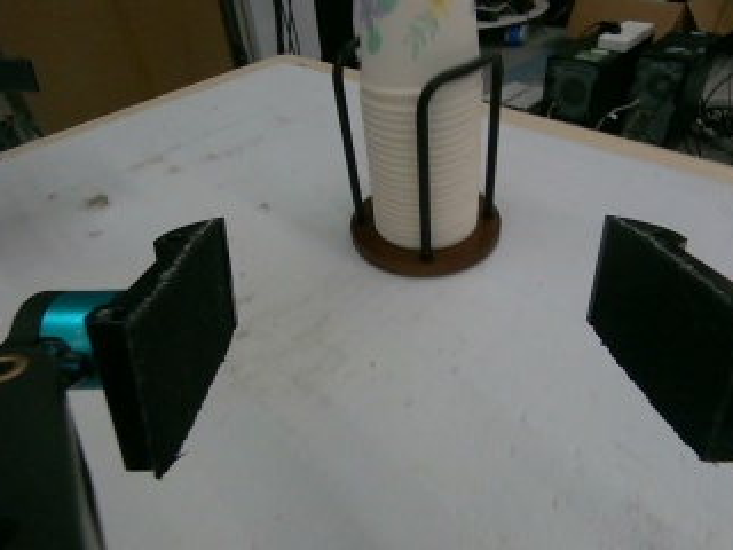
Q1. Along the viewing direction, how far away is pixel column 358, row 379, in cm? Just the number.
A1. 26.6

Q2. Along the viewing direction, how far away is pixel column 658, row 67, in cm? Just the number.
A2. 147.3

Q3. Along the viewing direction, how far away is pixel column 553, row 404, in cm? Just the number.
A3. 24.4

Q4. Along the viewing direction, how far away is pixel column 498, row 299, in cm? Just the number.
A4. 30.3

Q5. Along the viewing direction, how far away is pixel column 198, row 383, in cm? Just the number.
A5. 9.0

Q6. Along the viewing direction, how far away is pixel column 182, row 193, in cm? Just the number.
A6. 44.0

